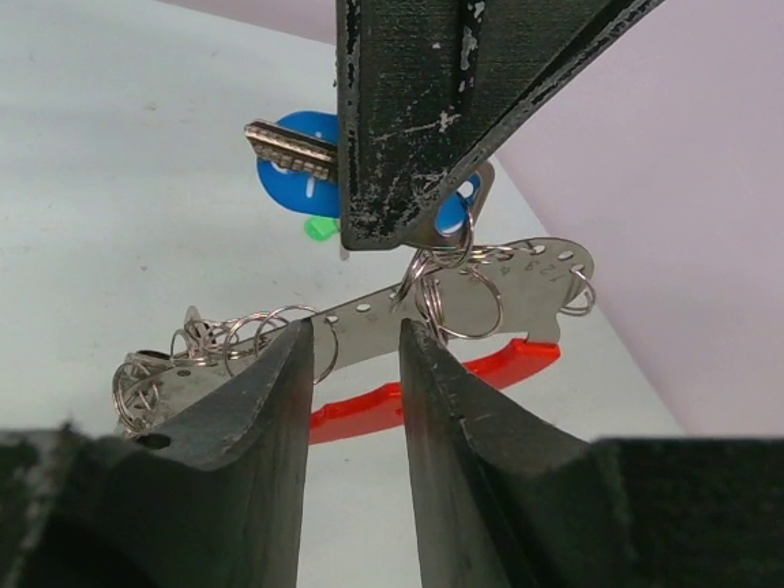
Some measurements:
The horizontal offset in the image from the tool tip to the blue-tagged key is 0.5 in left.
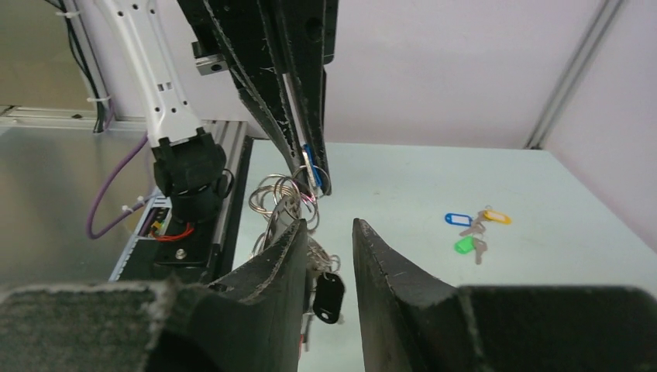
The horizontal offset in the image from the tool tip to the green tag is 8.5 in right.
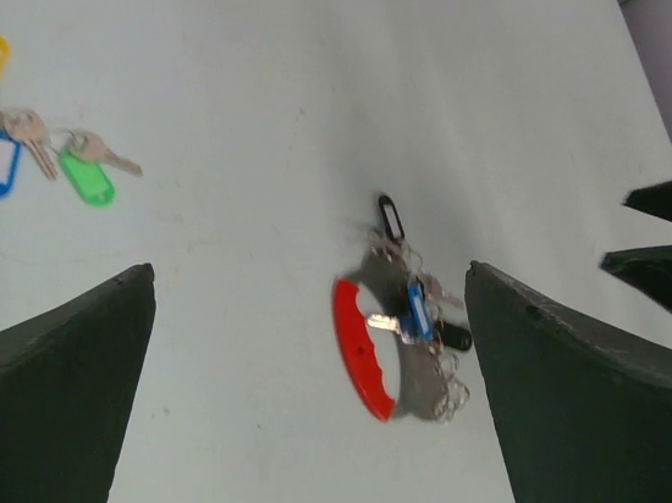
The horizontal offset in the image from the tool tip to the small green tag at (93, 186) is 6.1 in left.
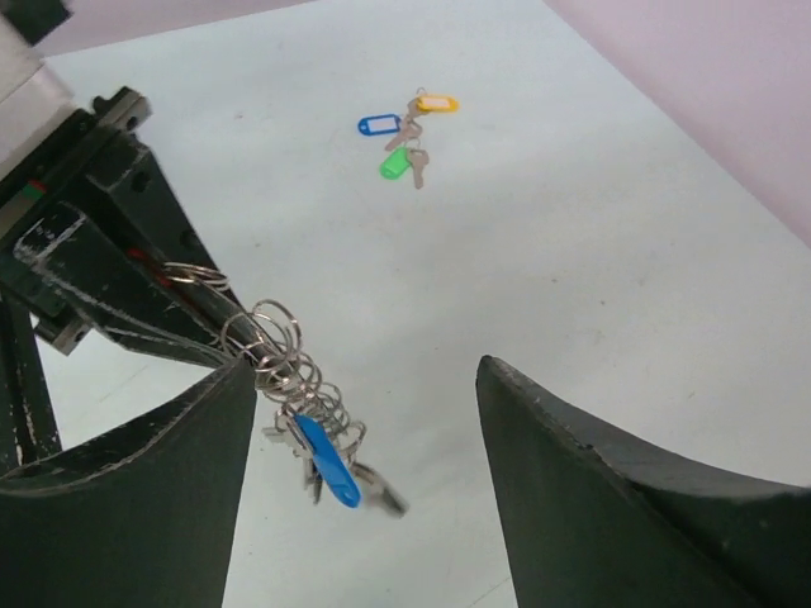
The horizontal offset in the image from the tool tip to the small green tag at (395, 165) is 1.1 in right.
